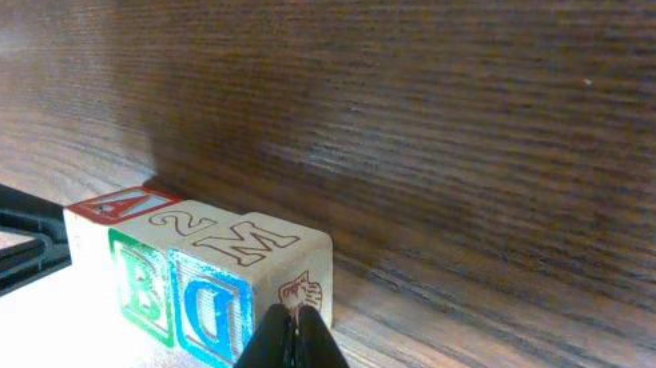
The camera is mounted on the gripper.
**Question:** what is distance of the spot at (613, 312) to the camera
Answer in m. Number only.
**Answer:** 0.082

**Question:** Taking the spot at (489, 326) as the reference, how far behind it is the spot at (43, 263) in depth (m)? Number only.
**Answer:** 0.050

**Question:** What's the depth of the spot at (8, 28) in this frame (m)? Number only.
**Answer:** 0.202

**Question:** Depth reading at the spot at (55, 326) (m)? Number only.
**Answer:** 0.256

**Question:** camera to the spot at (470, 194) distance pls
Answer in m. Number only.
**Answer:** 0.091

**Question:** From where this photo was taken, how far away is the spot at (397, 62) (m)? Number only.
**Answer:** 0.092

